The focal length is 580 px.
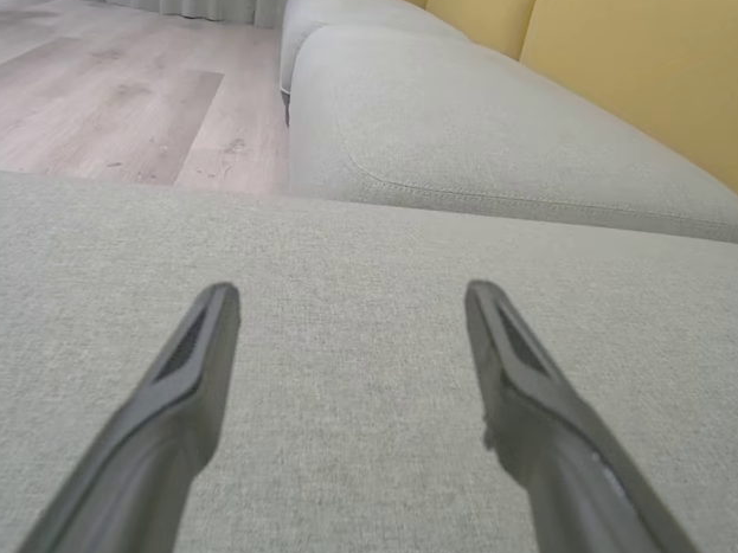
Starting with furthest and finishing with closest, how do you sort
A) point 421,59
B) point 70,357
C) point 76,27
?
point 76,27, point 421,59, point 70,357

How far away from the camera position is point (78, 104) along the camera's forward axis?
164.9 centimetres

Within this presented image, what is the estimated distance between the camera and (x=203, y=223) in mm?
359

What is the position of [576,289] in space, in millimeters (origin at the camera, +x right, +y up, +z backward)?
(122, -8, -350)

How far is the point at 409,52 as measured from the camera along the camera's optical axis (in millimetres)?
1174

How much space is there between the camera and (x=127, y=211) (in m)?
0.362

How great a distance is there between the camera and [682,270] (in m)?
0.413

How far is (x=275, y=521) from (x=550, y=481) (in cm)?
13.6

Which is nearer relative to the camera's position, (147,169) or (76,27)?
(147,169)

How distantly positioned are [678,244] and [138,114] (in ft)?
5.159

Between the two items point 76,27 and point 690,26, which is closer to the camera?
point 690,26

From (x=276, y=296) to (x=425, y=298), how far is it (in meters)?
0.080

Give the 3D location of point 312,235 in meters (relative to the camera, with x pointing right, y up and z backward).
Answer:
(-0.036, 0.026, -0.363)

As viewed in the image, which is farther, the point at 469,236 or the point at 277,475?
the point at 469,236

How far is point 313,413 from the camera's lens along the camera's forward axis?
0.754 ft

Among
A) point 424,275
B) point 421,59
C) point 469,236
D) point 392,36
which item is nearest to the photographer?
point 424,275

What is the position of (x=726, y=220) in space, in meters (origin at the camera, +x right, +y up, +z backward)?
(0.421, 0.066, -0.692)

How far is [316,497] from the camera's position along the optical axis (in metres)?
0.199

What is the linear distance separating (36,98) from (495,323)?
1891 mm

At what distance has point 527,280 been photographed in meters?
0.351

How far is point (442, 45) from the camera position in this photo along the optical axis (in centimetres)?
129.7

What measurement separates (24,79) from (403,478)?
202.3 centimetres

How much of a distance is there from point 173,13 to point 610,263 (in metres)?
3.586
